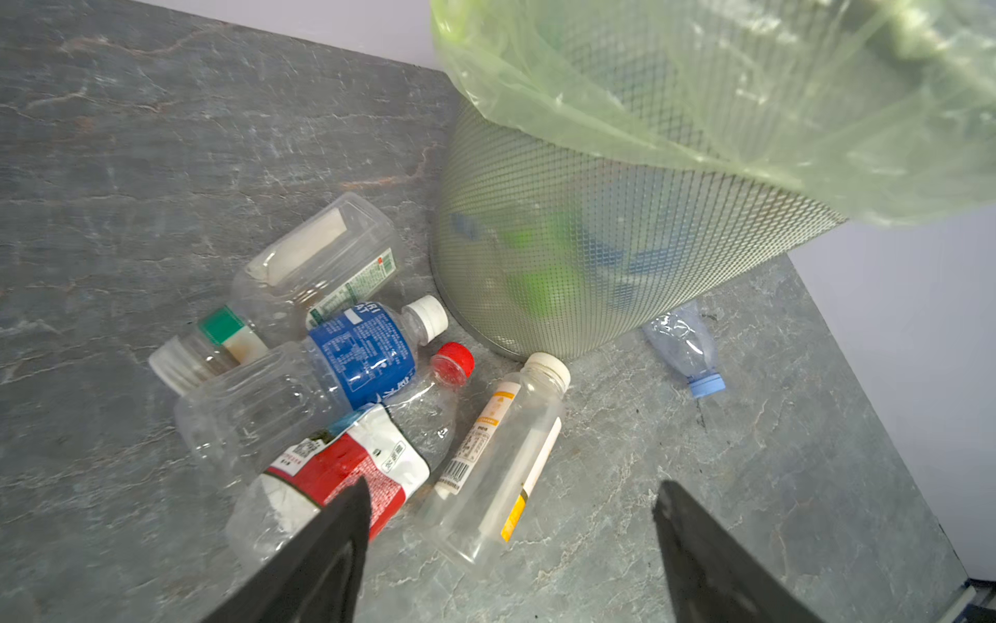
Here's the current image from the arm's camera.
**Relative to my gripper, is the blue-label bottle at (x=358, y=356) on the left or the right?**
left

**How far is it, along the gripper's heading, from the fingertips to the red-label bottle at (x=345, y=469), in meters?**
0.073 m

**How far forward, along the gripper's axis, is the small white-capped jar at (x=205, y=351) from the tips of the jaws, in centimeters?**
11.8 cm

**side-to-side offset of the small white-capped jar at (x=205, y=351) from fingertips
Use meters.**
0.178 m left

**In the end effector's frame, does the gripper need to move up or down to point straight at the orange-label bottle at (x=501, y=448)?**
down

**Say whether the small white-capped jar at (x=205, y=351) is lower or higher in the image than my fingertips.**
higher

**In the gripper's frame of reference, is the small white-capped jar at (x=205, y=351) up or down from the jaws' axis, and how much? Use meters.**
0.029 m down

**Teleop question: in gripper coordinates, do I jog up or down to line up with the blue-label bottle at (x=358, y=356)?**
down

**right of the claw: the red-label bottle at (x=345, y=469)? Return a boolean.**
false

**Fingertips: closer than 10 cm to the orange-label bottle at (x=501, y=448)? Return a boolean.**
false

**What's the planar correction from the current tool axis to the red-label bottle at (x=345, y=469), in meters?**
0.084 m left, 0.071 m down

